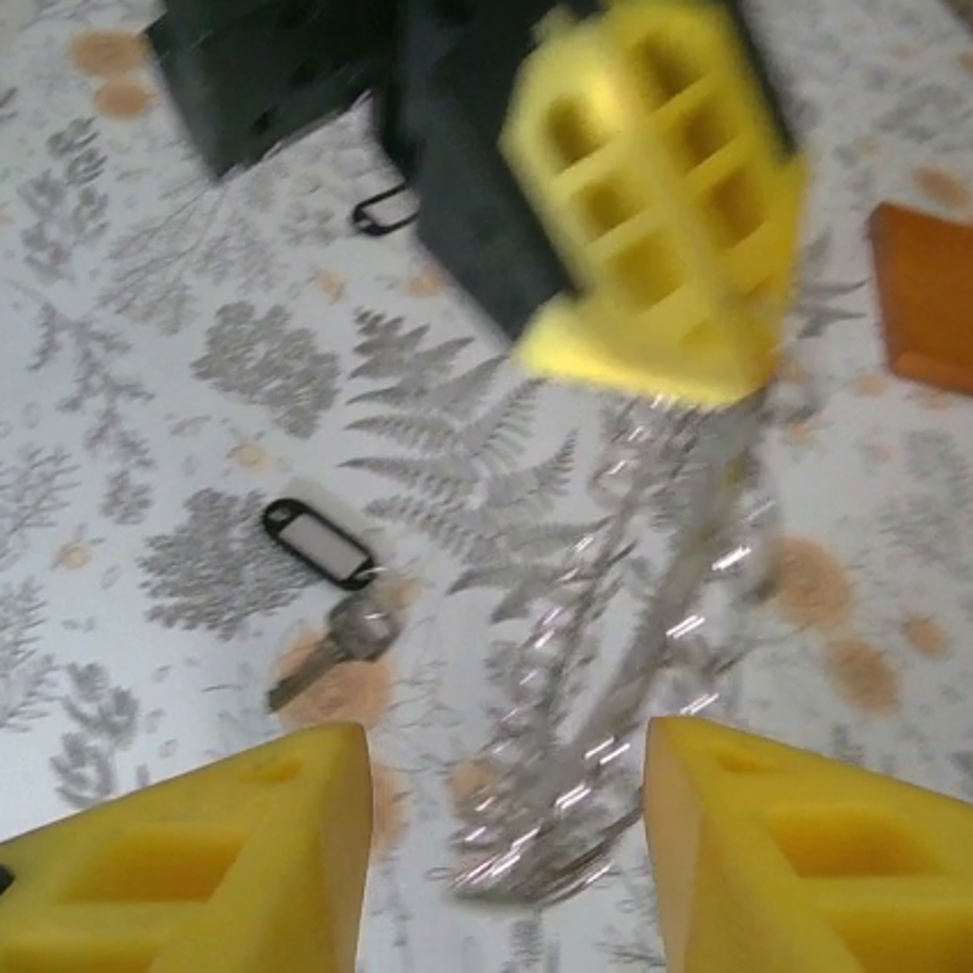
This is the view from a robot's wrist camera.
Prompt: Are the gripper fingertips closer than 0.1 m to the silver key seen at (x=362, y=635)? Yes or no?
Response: No.

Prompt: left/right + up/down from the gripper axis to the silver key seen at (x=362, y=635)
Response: 0.048 m to the left and 0.130 m down.

